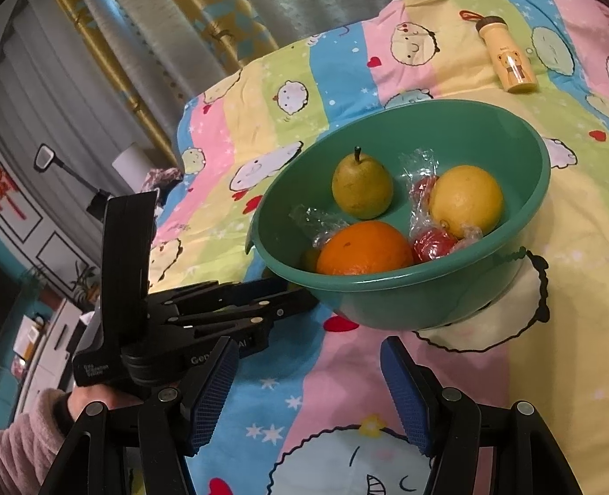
<question>Is the spot at column 310, row 59 nearer the camera than the spot at column 104, row 375, or is it the reverse?</question>
<answer>The spot at column 104, row 375, I think.</answer>
<question>What's farther from the viewpoint: the spot at column 518, row 153 or the spot at column 129, row 197?</question>
<answer>I think the spot at column 518, row 153.</answer>
<question>Next: the spot at column 190, row 459 or the spot at column 229, row 78, which is closer to the camera?</question>
<answer>The spot at column 190, row 459, I think.</answer>
<question>Give me the range from the camera to the spot at column 173, row 251. Use centimeters.</question>
<answer>It's about 44.9 cm away.</answer>
<question>Can you estimate how far the spot at column 173, row 251 is from the spot at column 310, row 59? Use centimeters.</question>
<answer>Looks like 47.1 cm.</answer>
<question>Not the pixel distance, the real one: how far is the spot at column 518, row 153 from the spot at column 104, row 375? Use centimeters.</question>
<answer>Somewhere around 29.0 cm.</answer>
